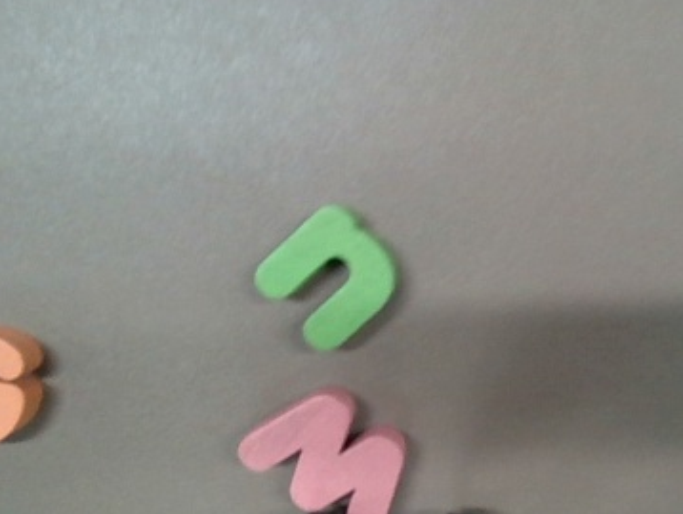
* **the spot at [178, 281] depth value:** 0.166 metres
* **spatial distance the spot at [310, 106] to the spot at [338, 218]:** 0.025 metres
* **camera depth of the spot at [563, 434]:** 0.153 metres
